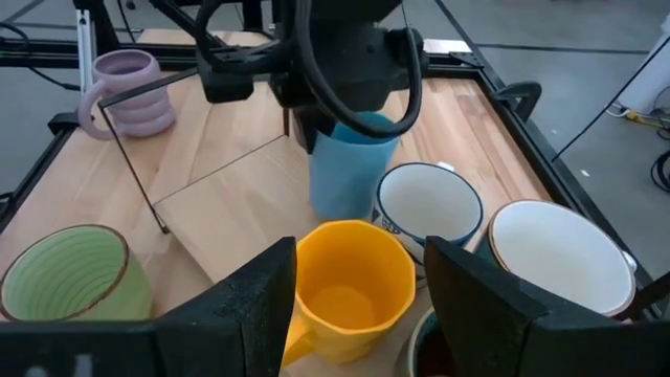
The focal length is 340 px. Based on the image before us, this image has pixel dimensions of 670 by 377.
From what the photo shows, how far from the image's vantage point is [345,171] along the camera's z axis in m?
0.317

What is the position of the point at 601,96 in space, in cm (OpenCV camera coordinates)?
(196.3, -68.8, 245.1)

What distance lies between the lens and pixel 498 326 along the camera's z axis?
2.67 inches

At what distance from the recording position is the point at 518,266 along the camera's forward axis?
0.756ft

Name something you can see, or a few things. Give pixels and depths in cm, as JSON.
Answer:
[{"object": "orange mug", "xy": [351, 283], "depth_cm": 31.2}, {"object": "white mug", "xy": [554, 257], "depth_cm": 24.3}, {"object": "plain blue mug", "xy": [351, 172], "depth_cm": 31.8}]

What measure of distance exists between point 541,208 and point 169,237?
394 millimetres

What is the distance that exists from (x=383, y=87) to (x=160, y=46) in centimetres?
64.5

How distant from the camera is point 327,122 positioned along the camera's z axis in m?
0.305

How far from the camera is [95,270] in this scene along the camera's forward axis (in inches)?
12.48

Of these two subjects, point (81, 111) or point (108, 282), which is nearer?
point (108, 282)

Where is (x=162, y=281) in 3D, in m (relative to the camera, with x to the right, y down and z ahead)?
(-0.188, 0.100, 0.375)

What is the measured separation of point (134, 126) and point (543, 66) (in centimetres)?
312.9

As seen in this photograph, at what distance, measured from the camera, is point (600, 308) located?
0.213 m

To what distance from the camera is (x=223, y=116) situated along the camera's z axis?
1.901 feet

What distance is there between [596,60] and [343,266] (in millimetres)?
3595

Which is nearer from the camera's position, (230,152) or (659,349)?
(659,349)

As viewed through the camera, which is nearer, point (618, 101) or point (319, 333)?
point (319, 333)

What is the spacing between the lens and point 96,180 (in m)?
0.464
